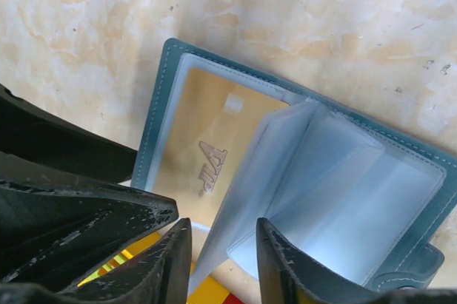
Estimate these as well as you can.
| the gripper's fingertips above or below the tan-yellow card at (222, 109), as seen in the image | below |
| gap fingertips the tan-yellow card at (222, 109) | 0.059 metres |
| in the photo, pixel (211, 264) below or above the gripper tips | below |
